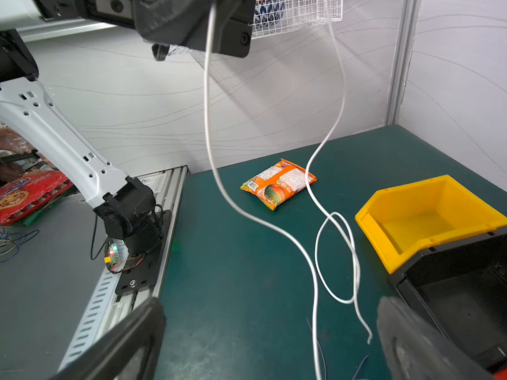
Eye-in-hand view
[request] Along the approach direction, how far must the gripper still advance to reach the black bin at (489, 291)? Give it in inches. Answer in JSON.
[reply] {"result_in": 6.7}
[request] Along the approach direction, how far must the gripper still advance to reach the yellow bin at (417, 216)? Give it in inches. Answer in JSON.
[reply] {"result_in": 12.0}
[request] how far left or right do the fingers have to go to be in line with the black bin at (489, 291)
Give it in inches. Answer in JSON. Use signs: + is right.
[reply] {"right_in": 12.9}
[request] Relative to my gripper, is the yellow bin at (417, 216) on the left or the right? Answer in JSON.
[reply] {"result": "right"}
